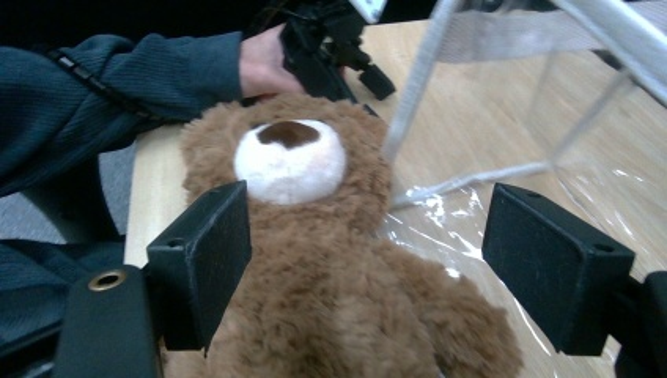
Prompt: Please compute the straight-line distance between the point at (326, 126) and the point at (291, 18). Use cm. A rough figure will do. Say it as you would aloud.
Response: Fifteen centimetres

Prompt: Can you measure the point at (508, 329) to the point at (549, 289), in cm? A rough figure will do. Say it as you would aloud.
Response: Ten centimetres

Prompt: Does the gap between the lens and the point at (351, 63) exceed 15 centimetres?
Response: Yes

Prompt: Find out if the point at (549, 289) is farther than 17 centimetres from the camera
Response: No

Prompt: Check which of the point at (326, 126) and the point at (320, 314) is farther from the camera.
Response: The point at (326, 126)

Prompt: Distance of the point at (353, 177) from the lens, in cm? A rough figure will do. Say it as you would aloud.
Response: Twenty centimetres

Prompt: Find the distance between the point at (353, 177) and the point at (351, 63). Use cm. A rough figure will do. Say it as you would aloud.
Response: Twenty centimetres

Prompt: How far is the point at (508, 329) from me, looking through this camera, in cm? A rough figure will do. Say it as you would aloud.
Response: Sixteen centimetres

